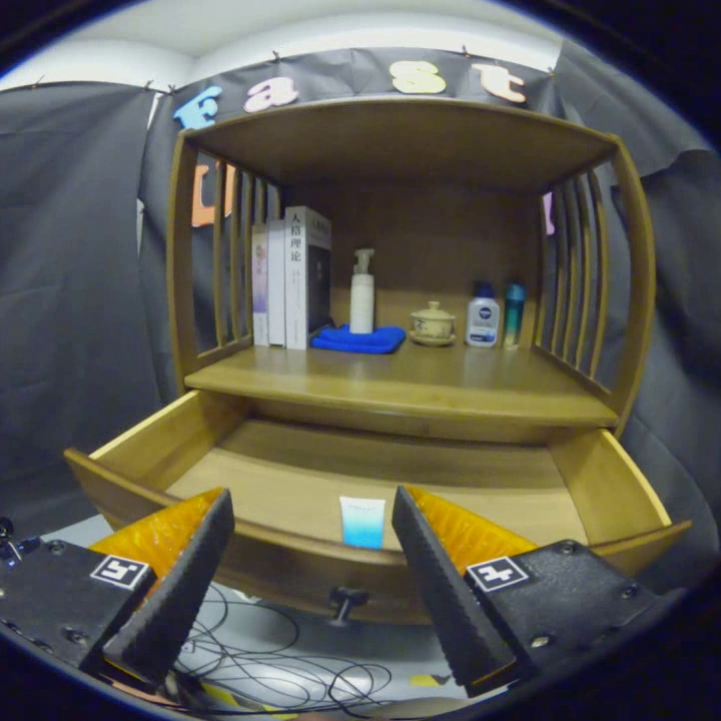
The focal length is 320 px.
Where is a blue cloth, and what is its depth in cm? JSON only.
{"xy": [381, 341], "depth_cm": 50.5}
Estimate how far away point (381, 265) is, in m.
0.604
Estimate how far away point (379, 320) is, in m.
0.640
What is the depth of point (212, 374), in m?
0.401
